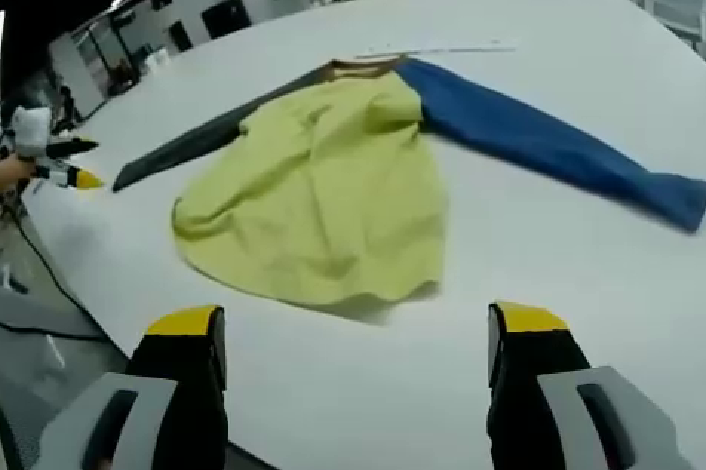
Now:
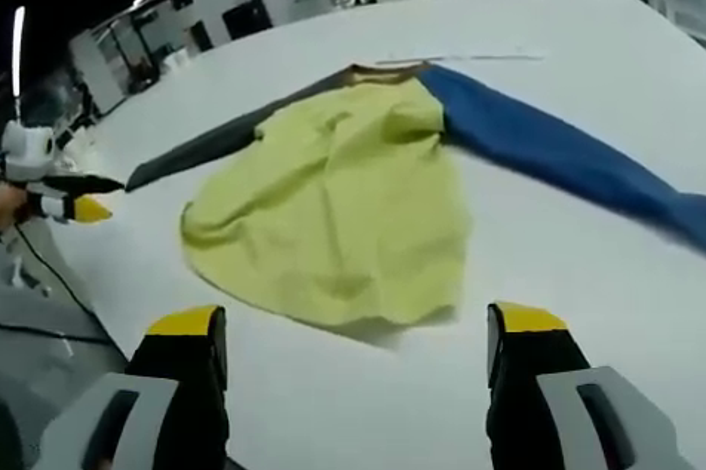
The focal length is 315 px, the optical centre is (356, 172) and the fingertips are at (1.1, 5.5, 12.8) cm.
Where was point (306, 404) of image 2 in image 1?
[301, 382]
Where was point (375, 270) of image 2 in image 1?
[362, 251]
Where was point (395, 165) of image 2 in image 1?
[376, 153]
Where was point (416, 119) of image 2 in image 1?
[395, 110]
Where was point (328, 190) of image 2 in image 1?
[313, 179]
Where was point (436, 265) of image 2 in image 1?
[420, 244]
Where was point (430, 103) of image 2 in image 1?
[409, 94]
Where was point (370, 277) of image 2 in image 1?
[356, 258]
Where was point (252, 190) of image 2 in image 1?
[240, 183]
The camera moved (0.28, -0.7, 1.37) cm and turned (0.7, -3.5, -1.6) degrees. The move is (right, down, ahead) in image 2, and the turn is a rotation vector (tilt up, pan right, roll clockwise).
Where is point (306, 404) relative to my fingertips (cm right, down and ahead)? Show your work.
In image 1: (301, 382)
Lens distortion: too large to triangulate
Estimated depth: about 15.7 cm
Right of the camera: about -3.1 cm
Down from the camera: about 14.6 cm
From the fingertips = (right, down, depth) - fingertips = (-3.1, 14.6, 15.7) - (1.1, 5.5, 12.8) = (-4.2, 9.1, 2.9) cm
Is that point where the fingertips would close? no
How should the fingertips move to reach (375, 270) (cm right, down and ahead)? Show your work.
In image 1: (362, 251)
Lens distortion: too large to triangulate
Estimated depth: about 20.2 cm
Right of the camera: about 1.3 cm
Down from the camera: about 6.5 cm
From the fingertips = (right, down, depth) - fingertips = (1.3, 6.5, 20.2) - (1.1, 5.5, 12.8) = (0.2, 1.0, 7.4) cm
Is that point where the fingertips would close? no
